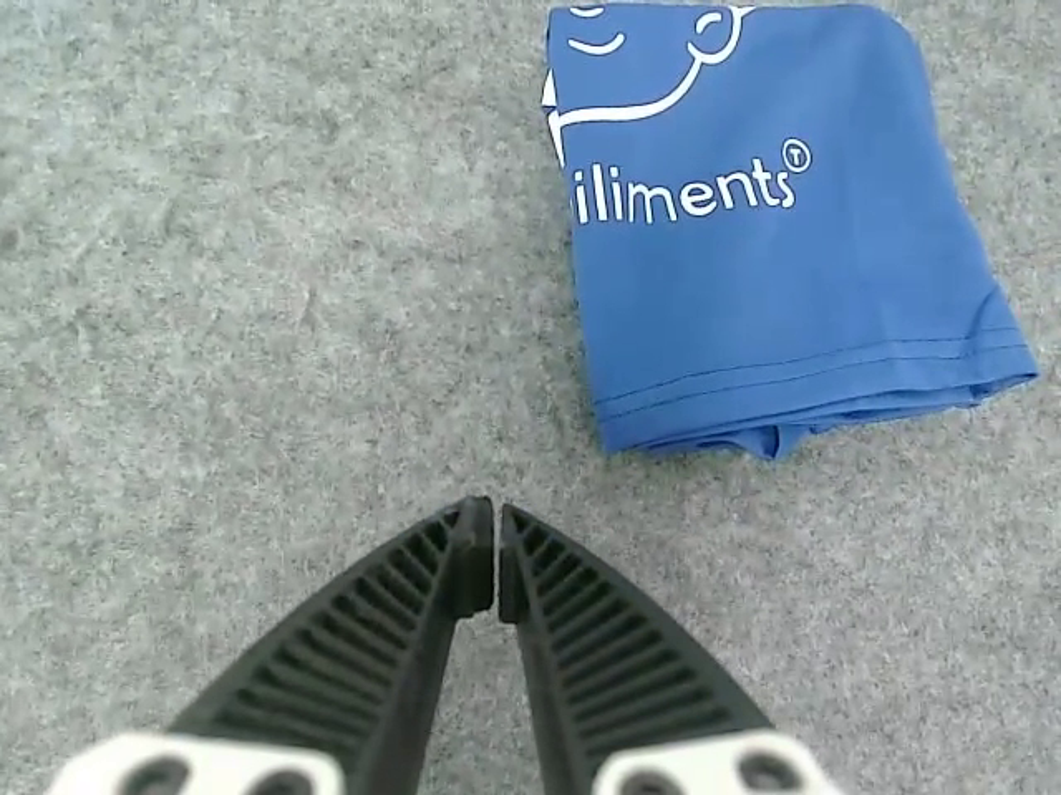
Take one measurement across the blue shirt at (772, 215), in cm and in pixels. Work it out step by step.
Real span ~ 14.2 cm
Edges: (572, 249), (953, 185)
Apparent span = sqrt((953 - 572)**2 + (249 - 185)**2) = 386 px
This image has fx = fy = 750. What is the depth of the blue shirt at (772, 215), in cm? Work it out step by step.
Distance = focal length * real span / apparent span = 750 * 14.2 / 386 = 27.6 cm
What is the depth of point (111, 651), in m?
0.22
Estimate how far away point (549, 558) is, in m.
0.12
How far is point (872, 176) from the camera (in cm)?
27.1
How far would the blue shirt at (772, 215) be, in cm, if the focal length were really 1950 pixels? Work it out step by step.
Distance = focal length * real span / apparent span = 1950 * 14.2 / 386 = 71.7 cm
